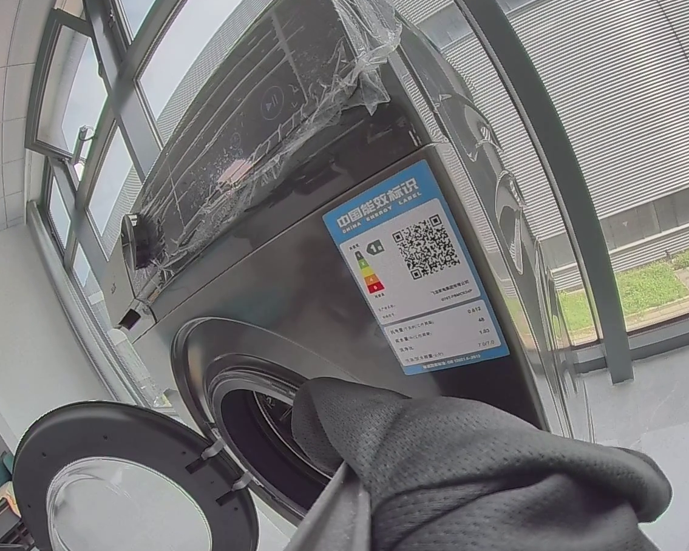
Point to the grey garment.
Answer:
[501,513]

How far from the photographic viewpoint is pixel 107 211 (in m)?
2.065

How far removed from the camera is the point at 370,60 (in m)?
0.122

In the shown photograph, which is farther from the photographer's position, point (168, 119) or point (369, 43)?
point (168, 119)

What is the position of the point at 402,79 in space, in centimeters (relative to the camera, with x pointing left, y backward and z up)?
(-2.5, -13.2, 9.2)

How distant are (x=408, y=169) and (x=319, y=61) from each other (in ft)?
0.219

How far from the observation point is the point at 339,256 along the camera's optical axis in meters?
0.178

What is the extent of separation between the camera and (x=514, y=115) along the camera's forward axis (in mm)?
619

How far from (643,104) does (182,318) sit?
3.421 feet

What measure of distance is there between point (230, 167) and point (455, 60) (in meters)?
0.754

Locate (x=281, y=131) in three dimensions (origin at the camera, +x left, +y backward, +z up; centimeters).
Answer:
(3.3, -15.5, 7.4)

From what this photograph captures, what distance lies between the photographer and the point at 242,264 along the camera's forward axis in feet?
0.737

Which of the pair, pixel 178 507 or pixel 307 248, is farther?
pixel 178 507

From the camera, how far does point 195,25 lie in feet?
3.639

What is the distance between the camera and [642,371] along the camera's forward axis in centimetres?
62.2

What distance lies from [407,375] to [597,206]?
0.832 m

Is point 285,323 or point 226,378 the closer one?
point 285,323

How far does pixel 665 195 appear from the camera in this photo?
1.847 feet
